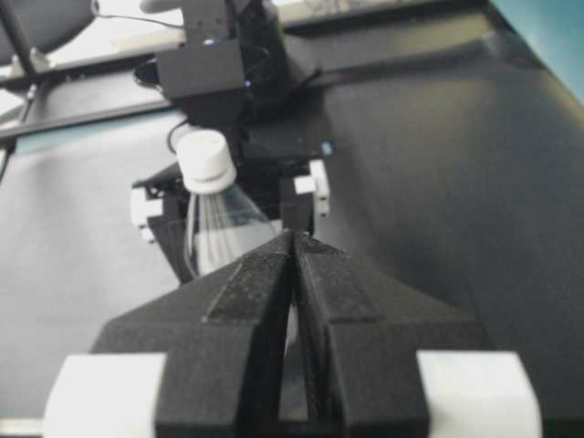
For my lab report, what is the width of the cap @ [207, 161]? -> 3.2 cm
